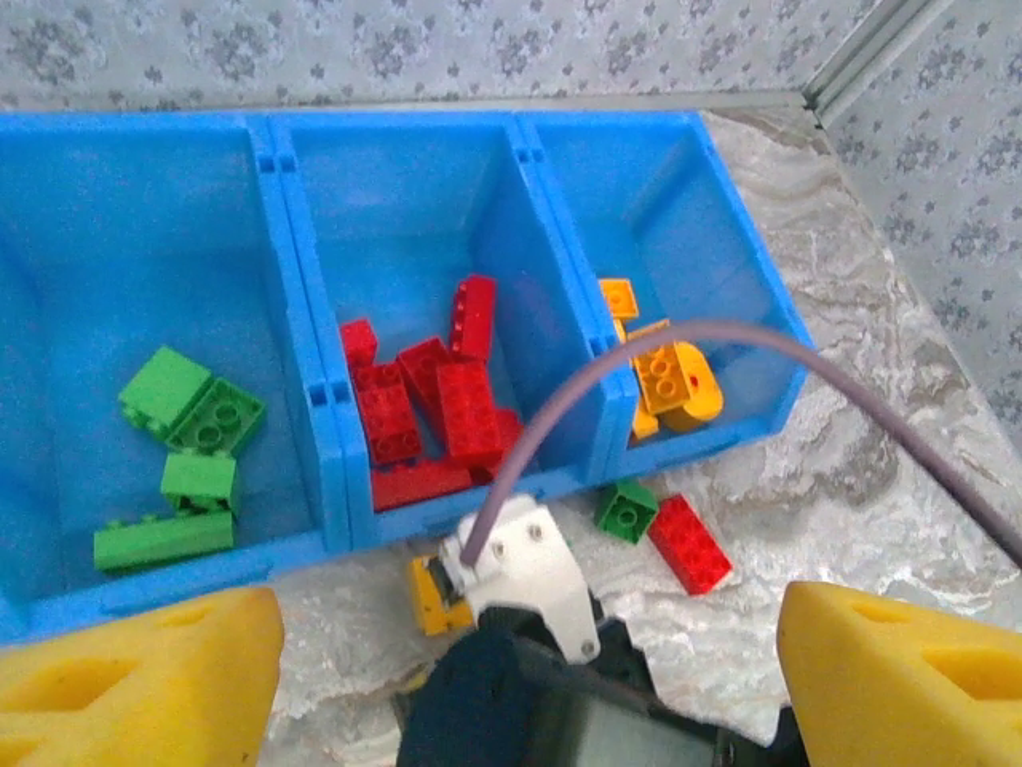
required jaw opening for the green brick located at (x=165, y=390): 4.5 cm
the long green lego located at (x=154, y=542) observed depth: 31.6 cm
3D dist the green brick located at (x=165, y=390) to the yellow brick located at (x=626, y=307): 31.9 cm
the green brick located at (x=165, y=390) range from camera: 34.4 cm
